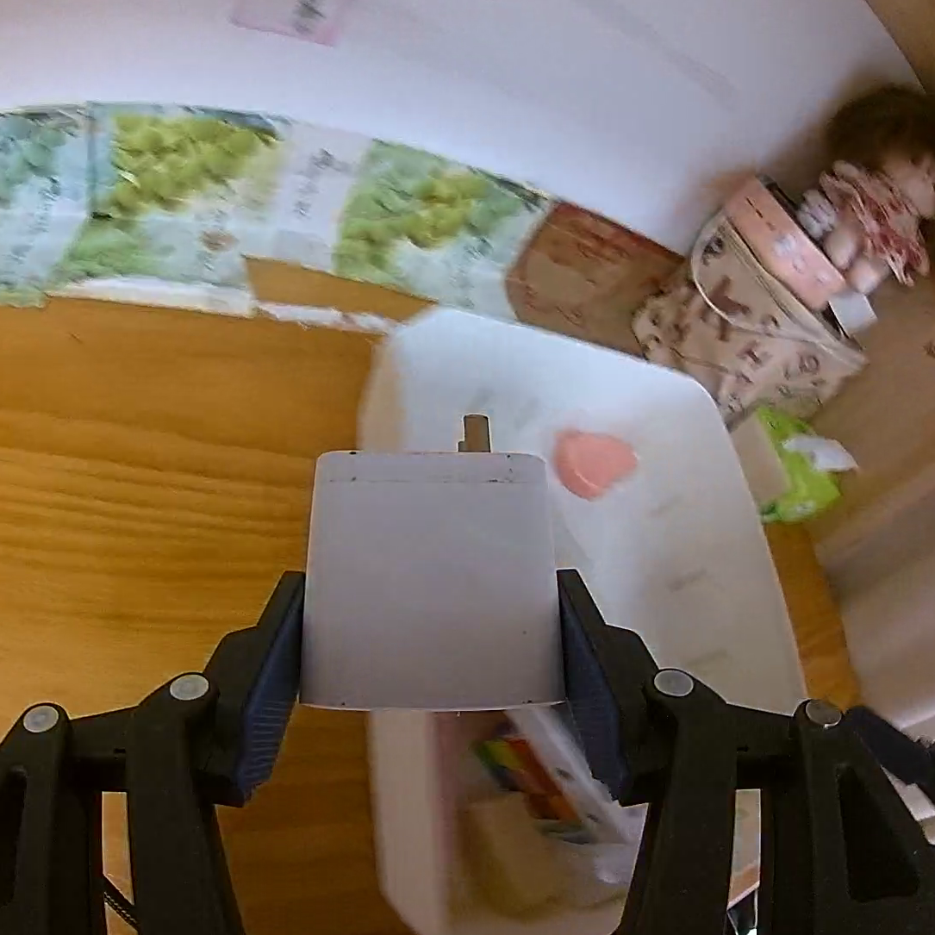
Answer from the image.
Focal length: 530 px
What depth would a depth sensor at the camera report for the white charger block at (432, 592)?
Roughly 97mm
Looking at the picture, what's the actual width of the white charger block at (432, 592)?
Roughly 48mm
